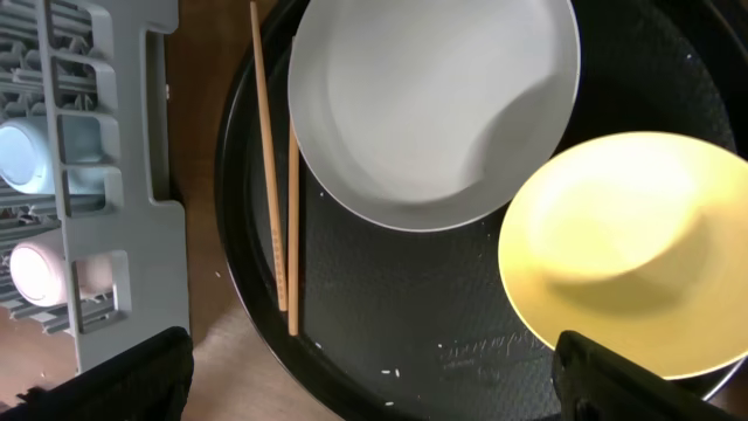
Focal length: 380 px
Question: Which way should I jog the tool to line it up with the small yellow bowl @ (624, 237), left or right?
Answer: right

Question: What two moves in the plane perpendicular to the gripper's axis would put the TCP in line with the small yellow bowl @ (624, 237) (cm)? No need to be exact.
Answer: 15 centimeters to the right; 3 centimeters down

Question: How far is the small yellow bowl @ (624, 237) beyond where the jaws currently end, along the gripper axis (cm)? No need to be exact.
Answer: 12 centimeters

